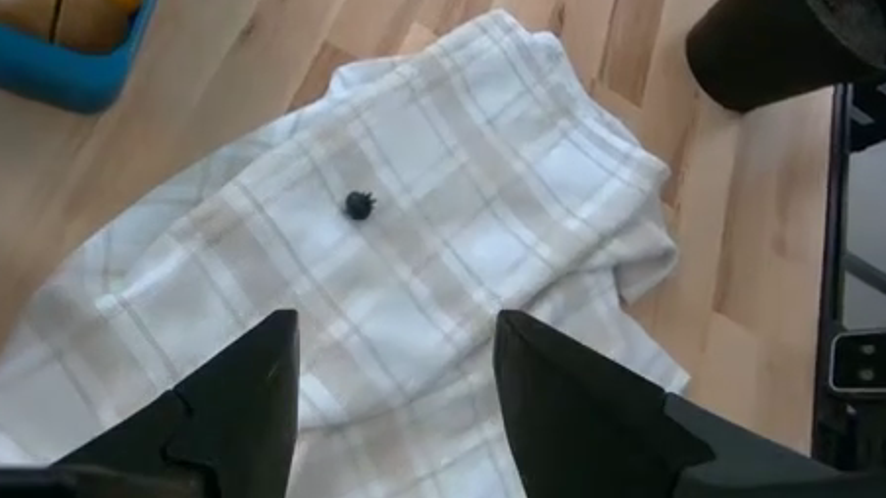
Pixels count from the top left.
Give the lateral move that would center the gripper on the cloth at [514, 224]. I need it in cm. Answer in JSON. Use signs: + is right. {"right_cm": 8.4}
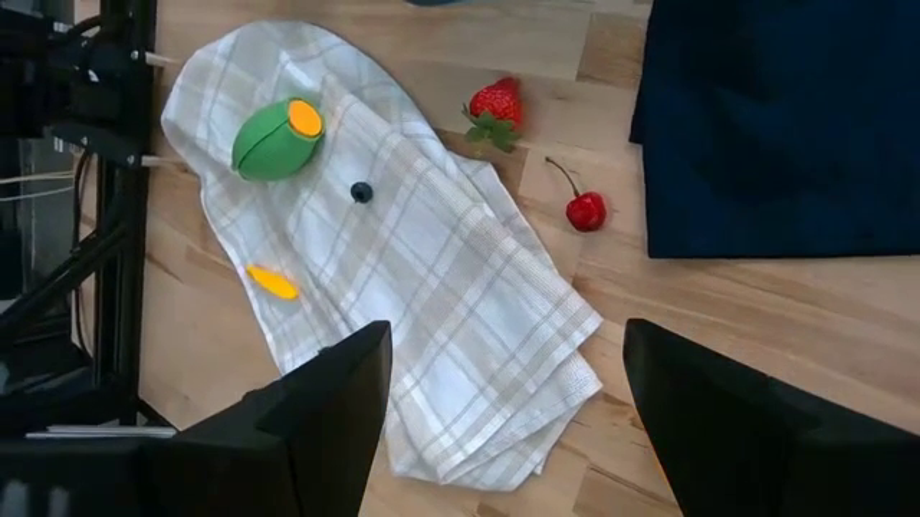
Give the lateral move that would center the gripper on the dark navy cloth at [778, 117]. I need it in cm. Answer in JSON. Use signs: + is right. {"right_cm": 13.7}
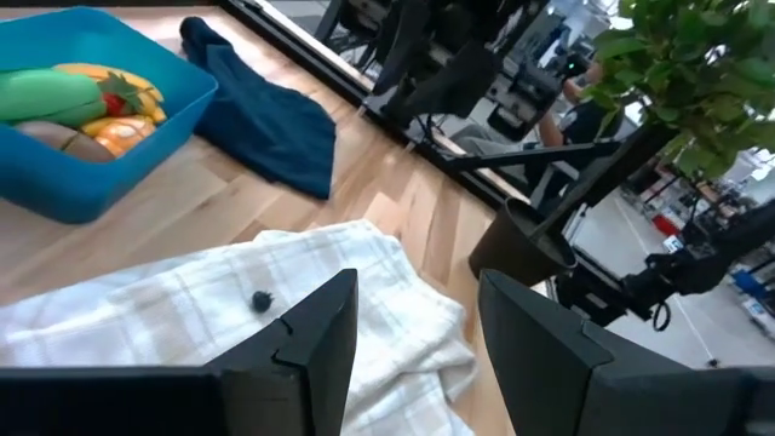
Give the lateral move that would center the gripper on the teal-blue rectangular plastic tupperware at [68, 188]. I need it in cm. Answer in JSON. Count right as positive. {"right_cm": -21.2}
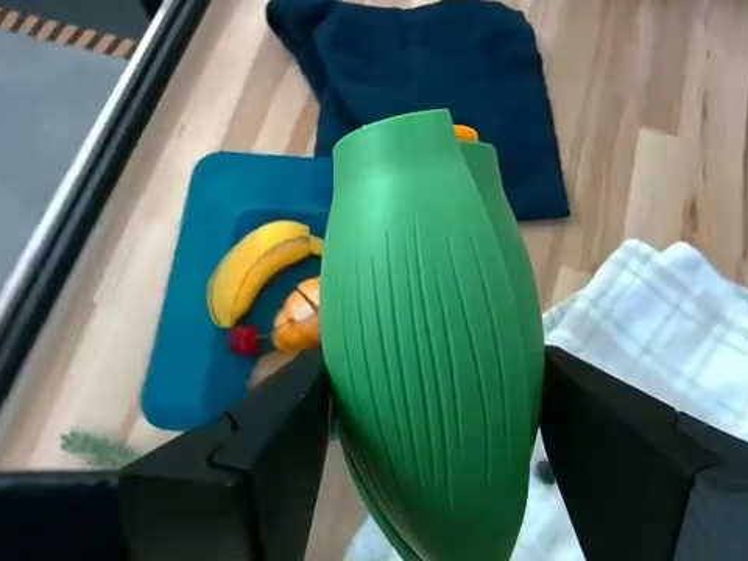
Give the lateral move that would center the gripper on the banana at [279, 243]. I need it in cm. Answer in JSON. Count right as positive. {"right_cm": -9.5}
